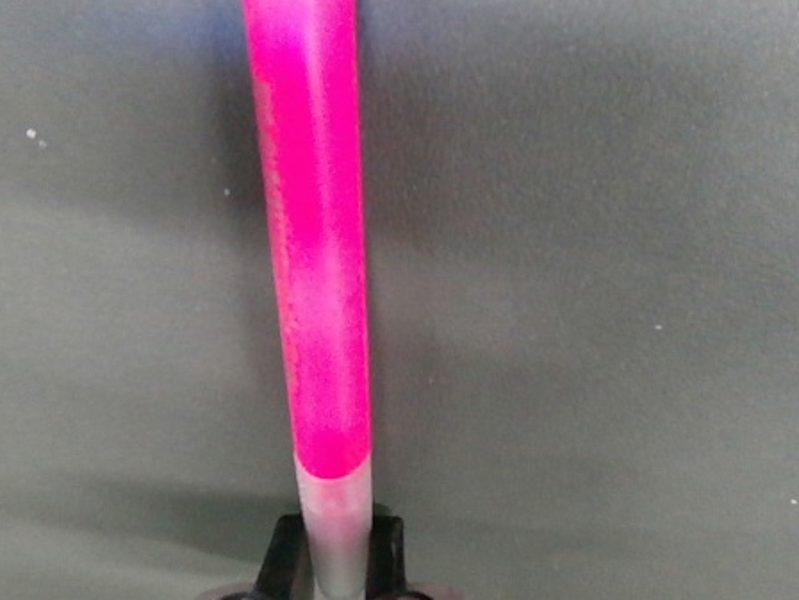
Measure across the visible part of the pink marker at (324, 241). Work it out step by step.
Actual size ≈ 1.4 cm
Edge pixels: (271, 244), (362, 239)
Size in the image = √((362 − 271)² + (244 − 239)²) = 91 px
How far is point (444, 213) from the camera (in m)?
0.12
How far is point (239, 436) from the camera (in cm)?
14.9
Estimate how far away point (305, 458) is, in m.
0.13
